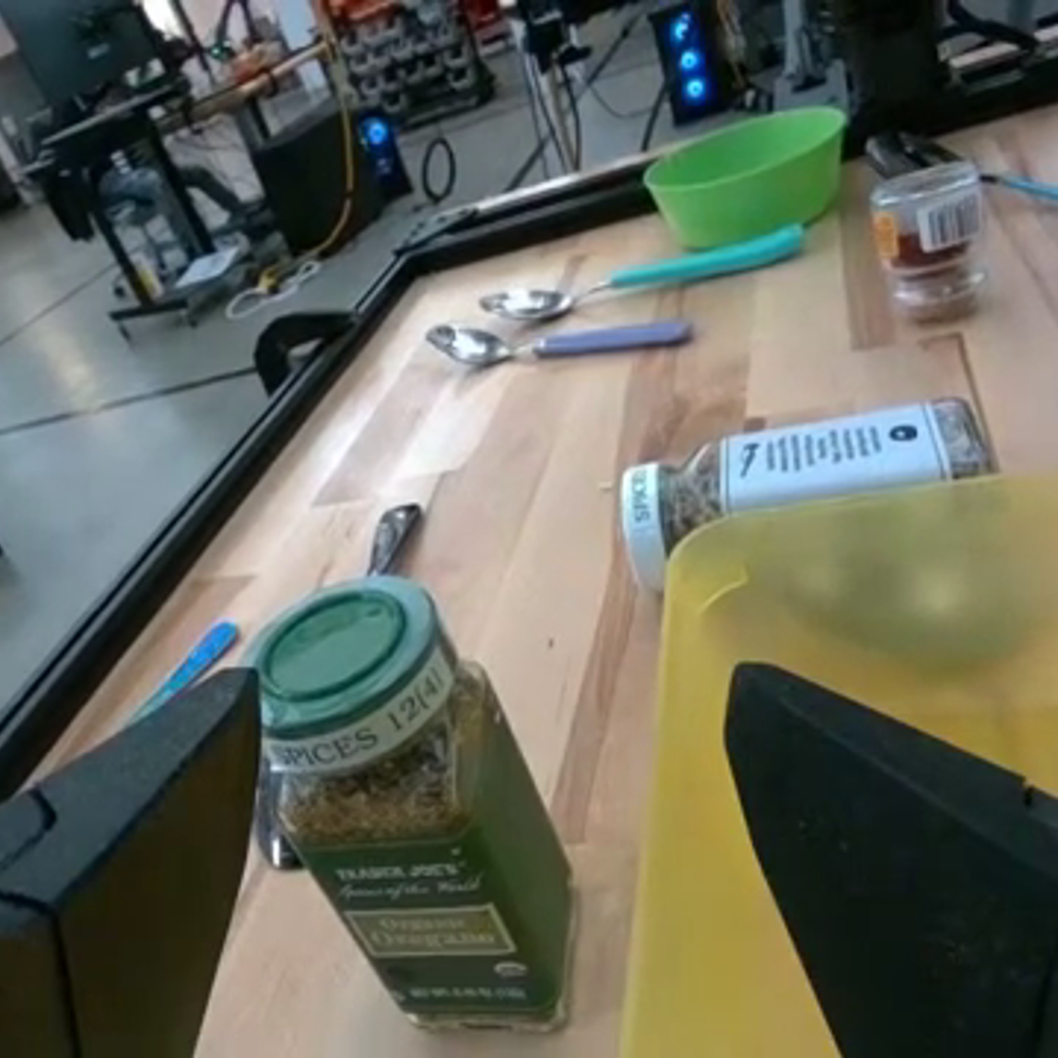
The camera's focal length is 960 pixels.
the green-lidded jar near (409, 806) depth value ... 19.3 cm
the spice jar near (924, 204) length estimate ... 6.2 cm
